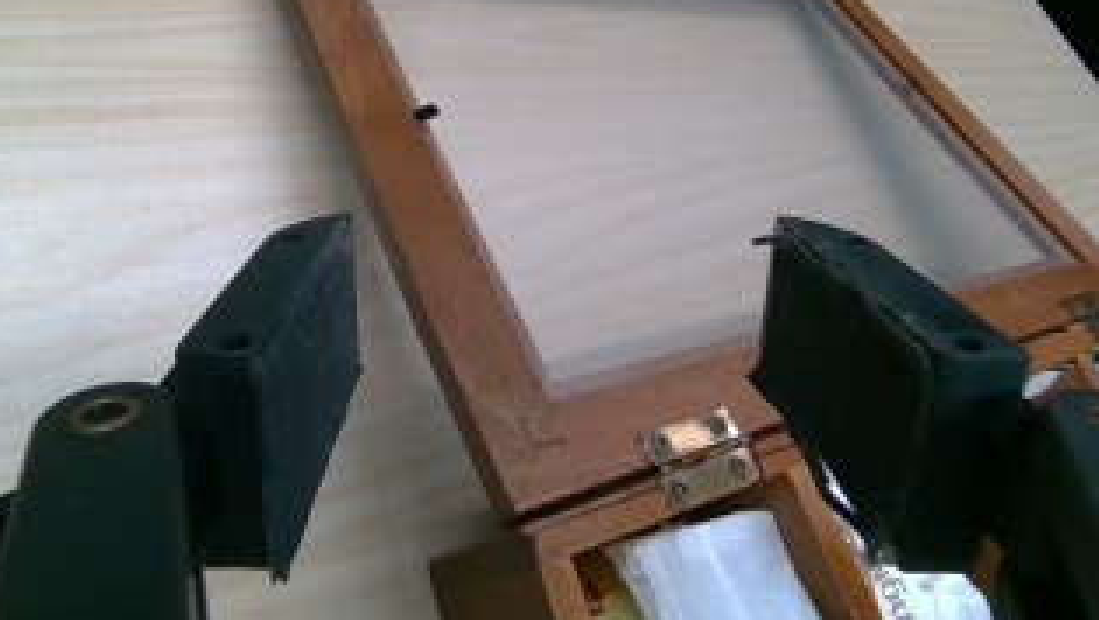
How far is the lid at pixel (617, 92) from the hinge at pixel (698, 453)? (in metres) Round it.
~0.15 m
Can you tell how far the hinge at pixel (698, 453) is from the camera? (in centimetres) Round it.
~15 cm
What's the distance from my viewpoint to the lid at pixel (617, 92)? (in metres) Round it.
~0.27 m
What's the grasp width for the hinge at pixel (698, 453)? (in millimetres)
~15 mm
